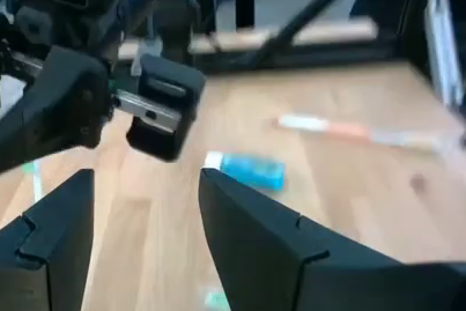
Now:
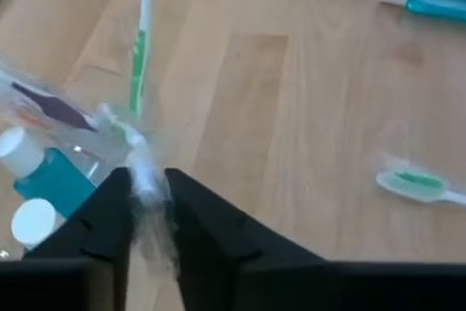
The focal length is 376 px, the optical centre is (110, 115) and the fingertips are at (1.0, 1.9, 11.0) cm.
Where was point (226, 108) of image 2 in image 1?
[109, 257]
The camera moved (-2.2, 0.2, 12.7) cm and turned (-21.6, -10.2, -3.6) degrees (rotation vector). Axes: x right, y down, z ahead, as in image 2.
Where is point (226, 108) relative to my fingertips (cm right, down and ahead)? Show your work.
Same point in image 1: (109, 257)
Lens distortion: small
With the camera's turn undone = (109, 257) rotated by (21.6, 10.2, 3.6) degrees = (171, 111)
Disparity in x = 171 - 226 = -55 px
Pixels from centre = 171 - 110 = 61 px
Depth = (focal length * move right - pixels from centre * move ahead) / disparity = (376 * (-2.2) - 61 * 12.7) / (-55) = (-827.2 - 774.7) / (-55) = -1601.9 / (-55) = 29.1 cm
Right of the camera = (x - centre x) * depth / focal length = (226 - 110) * 29.1 / 376 = 9.0 cm
Down from the camera = (y - centre y) * depth / focal length = (108 - 115) * 29.1 / 376 = -0.5 cm
From the fingertips = (right, down, depth) - fingertips = (9.0, -0.5, 29.1) - (1.0, 1.9, 11.0) = (8.0, -2.4, 18.1) cm
Would the fingertips close on that exact spot? no
